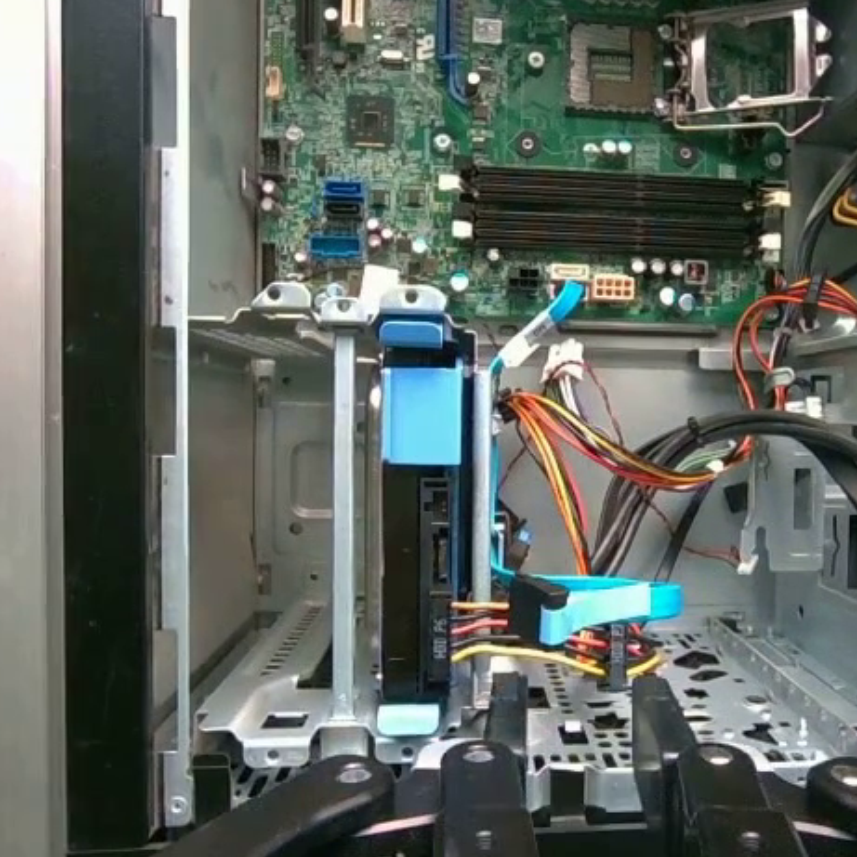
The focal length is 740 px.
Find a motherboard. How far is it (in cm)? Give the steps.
Position in the image: (471, 138)
Edges: (261, 153), (787, 153)
Size in the image = 787 - 261 = 526 px
Physical size ~ 24.9 cm
Distance from the camera = focal length * physical size / size in the image = 740 * 24.9 / 526 = 35.0 cm
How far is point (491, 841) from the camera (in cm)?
8.8
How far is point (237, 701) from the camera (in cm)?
21.8
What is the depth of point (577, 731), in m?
0.218
